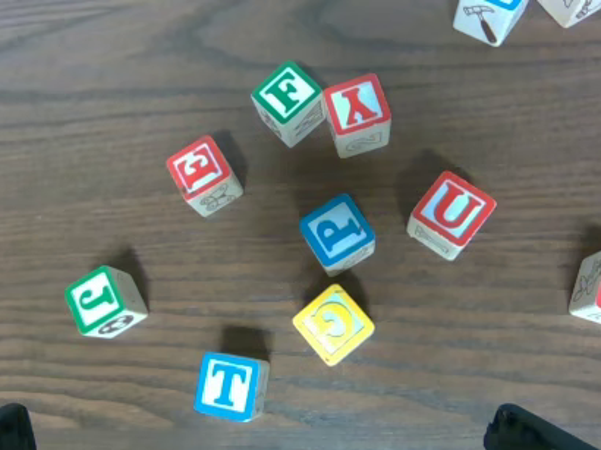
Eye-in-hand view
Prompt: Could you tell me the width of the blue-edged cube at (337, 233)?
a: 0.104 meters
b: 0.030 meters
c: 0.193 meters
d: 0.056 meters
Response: b

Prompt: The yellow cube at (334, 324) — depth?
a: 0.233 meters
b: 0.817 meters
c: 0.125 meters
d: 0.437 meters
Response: a

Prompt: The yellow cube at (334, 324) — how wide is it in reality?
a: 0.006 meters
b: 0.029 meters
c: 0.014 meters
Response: b

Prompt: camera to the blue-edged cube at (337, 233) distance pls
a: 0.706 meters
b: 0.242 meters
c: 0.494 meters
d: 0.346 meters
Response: b

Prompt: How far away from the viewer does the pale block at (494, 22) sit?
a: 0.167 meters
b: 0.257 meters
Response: b

